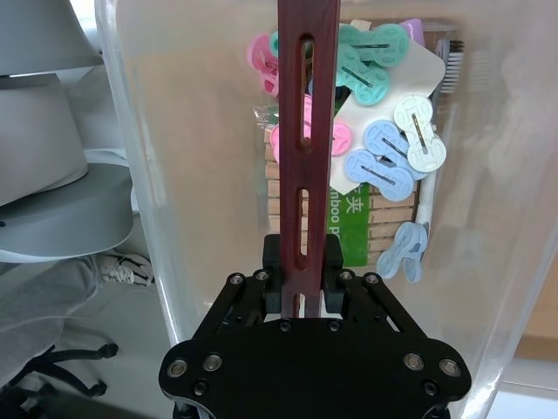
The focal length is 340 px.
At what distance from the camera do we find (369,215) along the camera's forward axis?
272mm

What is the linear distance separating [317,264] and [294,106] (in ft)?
0.23

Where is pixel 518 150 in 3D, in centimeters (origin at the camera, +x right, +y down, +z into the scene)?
(18.1, -4.5, 25.5)

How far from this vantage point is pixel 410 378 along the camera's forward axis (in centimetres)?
10.2

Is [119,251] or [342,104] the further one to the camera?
[119,251]

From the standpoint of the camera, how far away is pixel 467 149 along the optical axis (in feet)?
0.87

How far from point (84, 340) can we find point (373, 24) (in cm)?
181.3

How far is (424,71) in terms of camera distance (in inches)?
8.49

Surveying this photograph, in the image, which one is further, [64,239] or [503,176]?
[64,239]

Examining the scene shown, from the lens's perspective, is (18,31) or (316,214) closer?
(316,214)

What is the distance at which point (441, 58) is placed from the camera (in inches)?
8.73

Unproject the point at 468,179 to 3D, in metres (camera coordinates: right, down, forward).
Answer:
(0.155, -0.025, 0.276)

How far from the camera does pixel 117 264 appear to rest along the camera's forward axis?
1163 mm

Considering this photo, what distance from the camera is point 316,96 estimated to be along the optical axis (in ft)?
0.42

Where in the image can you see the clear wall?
(131, 131)

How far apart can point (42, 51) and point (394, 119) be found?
0.33 metres

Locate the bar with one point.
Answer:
(307, 131)

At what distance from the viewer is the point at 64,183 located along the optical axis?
0.41 meters

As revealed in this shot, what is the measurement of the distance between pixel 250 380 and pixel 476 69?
0.824 ft

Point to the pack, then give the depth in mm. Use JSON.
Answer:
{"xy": [354, 228], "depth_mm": 277}
